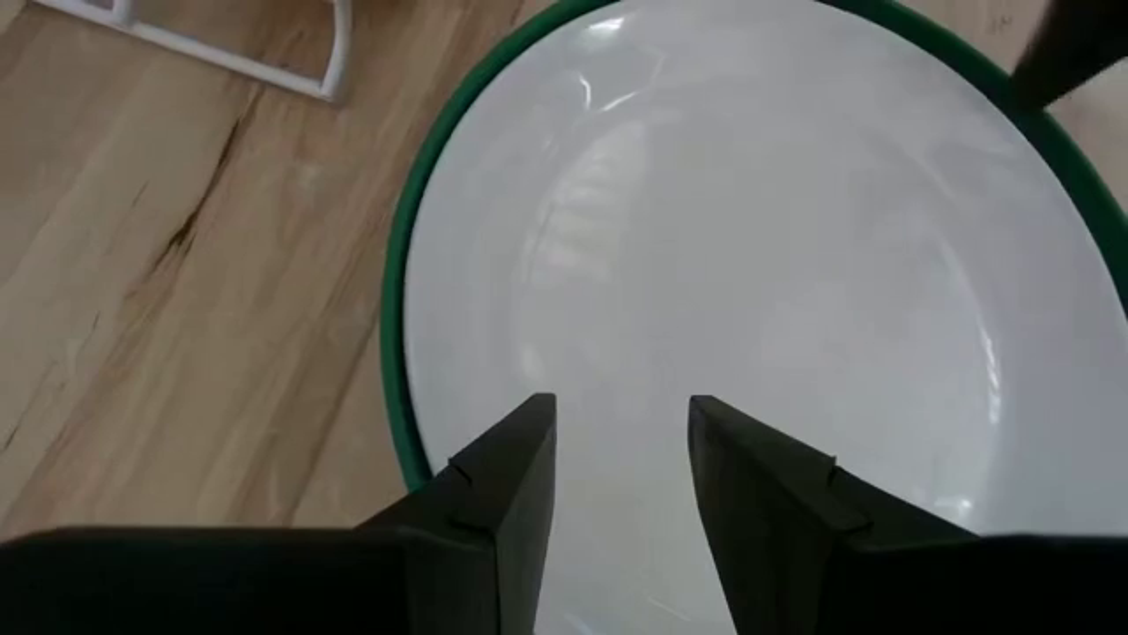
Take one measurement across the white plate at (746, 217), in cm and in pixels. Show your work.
Actual size ≈ 23.7 cm
Edge pixels: (409, 384), (1078, 215)
Apparent size = √((1078 − 409)² + (384 − 215)²) = 690 px
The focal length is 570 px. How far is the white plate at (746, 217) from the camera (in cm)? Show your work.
Depth = focal length × actual size ÷ apparent size = 570 × 23.7 ÷ 690 = 19.6 cm
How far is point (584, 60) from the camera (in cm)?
20.5
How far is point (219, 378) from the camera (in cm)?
17.5
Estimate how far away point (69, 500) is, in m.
0.161
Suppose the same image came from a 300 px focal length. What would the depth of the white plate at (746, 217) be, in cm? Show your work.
Depth = focal length × actual size ÷ apparent size = 300 × 23.7 ÷ 690 = 10.3 cm
